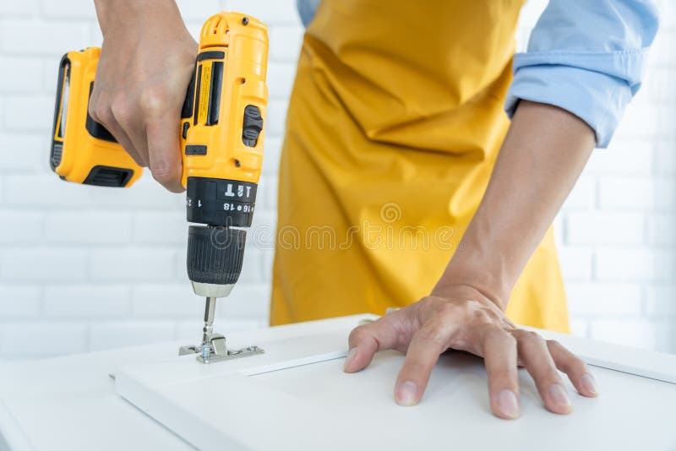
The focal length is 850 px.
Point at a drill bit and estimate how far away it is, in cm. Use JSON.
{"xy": [209, 319], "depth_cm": 62.5}
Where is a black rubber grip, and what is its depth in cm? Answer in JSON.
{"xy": [215, 254], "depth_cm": 59.8}
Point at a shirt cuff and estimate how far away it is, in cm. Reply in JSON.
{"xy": [575, 91], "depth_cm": 66.8}
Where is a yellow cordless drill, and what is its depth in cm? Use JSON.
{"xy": [202, 152], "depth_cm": 61.2}
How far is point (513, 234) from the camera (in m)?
0.677
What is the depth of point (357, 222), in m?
0.803
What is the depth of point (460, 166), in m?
0.819
